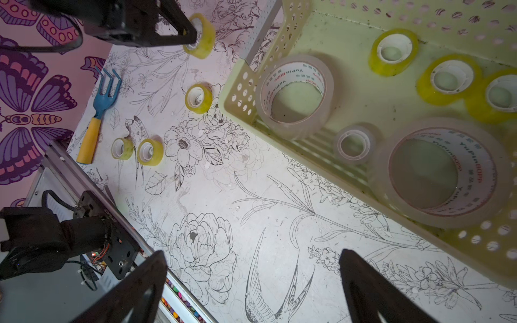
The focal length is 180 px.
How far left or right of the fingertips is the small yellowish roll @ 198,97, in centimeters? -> Left: 10.5 cm.
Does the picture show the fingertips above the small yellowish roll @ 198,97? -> No.
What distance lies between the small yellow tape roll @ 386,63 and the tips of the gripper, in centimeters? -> 25.8 cm.
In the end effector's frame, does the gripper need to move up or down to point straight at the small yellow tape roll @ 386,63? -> Up.
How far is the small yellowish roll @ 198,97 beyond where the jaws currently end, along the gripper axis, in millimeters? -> 282 mm.
